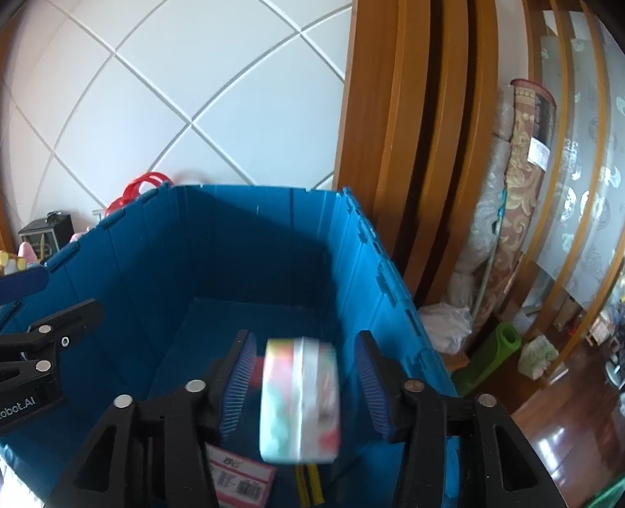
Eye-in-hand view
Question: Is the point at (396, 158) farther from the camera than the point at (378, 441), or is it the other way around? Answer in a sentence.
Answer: Of the point at (396, 158) and the point at (378, 441), the one with the larger depth is the point at (396, 158).

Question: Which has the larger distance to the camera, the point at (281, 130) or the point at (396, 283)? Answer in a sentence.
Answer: Between the point at (396, 283) and the point at (281, 130), the one that lies farther from the camera is the point at (281, 130).

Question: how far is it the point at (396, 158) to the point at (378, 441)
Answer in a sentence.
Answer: The point at (396, 158) and the point at (378, 441) are 631 mm apart.

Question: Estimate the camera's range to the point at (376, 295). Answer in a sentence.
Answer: The point at (376, 295) lies at roughly 242 mm from the camera.

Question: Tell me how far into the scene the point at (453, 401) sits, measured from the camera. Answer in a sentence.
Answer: The range from the camera to the point at (453, 401) is 68 mm.

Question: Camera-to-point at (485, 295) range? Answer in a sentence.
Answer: The camera sees the point at (485, 295) at a depth of 858 mm.

